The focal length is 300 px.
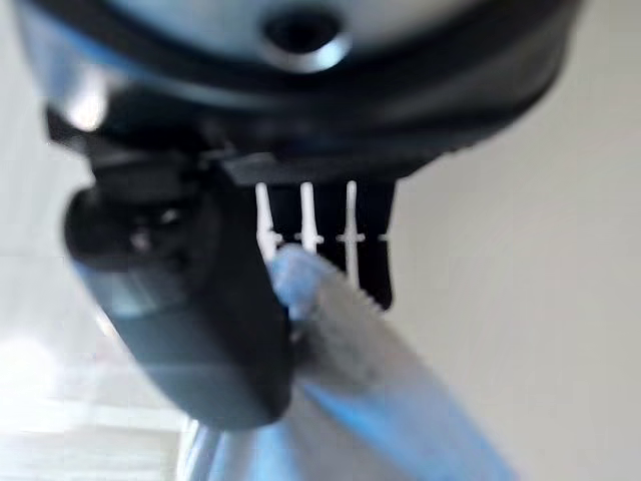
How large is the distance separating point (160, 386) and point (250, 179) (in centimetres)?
5.5

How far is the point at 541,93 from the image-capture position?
2.44 inches

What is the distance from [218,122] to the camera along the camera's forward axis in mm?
53

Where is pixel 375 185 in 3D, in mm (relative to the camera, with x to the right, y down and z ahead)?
(22, -25, 117)

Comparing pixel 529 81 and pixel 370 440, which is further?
pixel 370 440

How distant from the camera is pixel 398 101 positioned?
0.172 feet

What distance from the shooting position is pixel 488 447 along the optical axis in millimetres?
102

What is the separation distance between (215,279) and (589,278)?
583 mm

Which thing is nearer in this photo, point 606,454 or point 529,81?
point 529,81

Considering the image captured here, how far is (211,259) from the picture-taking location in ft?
0.198

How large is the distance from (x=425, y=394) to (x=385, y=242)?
0.200ft

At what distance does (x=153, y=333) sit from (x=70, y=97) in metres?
0.046

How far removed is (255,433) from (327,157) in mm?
85

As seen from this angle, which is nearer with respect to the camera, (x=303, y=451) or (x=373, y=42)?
(x=373, y=42)

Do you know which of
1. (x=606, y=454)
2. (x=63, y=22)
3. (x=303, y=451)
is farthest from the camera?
(x=606, y=454)

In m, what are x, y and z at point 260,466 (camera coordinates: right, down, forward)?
(-0.018, 0.067, 0.094)

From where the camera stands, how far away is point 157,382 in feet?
0.236

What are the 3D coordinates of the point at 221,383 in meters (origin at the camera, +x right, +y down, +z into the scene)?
(-0.024, 0.032, 0.074)

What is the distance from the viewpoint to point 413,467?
92 mm

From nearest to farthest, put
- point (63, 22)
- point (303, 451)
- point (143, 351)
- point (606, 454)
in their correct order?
point (63, 22), point (143, 351), point (303, 451), point (606, 454)

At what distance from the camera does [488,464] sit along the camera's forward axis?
0.097 meters

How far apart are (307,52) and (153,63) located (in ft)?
0.079

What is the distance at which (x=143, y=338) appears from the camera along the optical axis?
6.5 centimetres
